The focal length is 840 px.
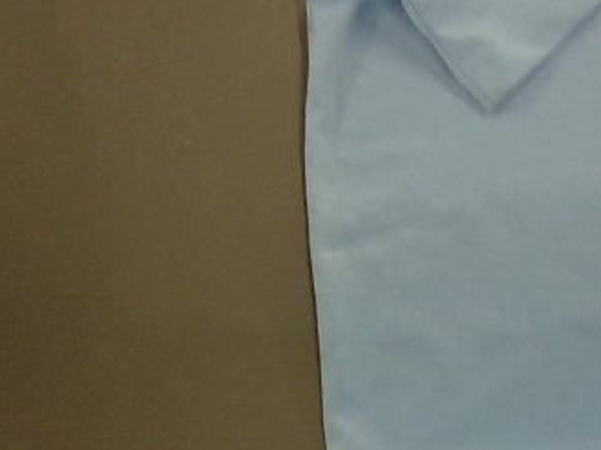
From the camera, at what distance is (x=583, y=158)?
324 millimetres

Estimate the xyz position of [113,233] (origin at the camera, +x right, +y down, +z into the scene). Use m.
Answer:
(-0.070, 0.003, 0.328)

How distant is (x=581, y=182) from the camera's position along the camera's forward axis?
0.323 m

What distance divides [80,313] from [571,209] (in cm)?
19.2

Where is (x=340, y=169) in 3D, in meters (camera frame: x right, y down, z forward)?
(0.016, -0.021, 0.328)

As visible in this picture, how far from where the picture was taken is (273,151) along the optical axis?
32.9 centimetres

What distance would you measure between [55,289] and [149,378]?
49mm

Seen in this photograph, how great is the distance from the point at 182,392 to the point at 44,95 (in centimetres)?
12.5

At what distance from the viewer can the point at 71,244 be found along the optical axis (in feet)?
1.078

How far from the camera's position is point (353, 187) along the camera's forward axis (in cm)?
32.7

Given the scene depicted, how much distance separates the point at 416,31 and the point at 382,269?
9.4 centimetres

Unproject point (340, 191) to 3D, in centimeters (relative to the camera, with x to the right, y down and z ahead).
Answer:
(1.6, -1.3, 32.7)

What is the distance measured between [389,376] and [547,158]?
4.13 inches

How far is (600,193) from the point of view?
32.3 cm

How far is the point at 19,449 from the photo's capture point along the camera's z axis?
32.2cm

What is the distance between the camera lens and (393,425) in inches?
12.52

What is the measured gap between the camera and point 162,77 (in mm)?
333
